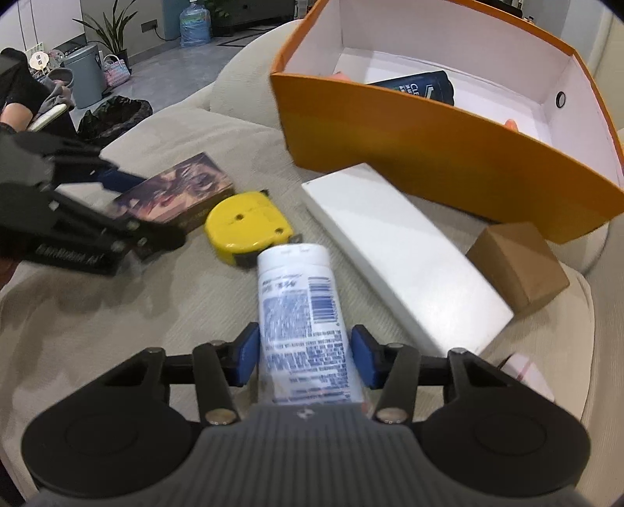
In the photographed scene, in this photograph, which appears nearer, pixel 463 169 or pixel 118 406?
pixel 118 406

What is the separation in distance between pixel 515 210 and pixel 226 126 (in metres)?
0.296

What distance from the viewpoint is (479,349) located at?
0.120 m

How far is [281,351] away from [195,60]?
2121mm

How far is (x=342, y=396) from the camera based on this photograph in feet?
0.331

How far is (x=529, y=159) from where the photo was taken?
0.137 metres

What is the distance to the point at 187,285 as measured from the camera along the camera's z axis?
165 millimetres

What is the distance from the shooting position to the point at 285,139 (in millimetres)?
210

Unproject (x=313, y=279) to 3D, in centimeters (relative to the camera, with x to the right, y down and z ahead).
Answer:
(0.1, 0.7, 13.8)

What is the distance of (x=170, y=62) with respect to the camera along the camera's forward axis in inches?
59.39

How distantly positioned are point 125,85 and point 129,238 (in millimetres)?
1933

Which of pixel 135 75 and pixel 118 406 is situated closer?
pixel 118 406

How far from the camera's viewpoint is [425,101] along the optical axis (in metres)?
0.133

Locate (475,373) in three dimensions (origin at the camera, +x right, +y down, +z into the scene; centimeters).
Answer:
(4.7, 3.2, 6.9)

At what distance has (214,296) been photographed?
0.531ft

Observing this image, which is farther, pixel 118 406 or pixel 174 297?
pixel 174 297

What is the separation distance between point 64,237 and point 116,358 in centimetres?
7.6
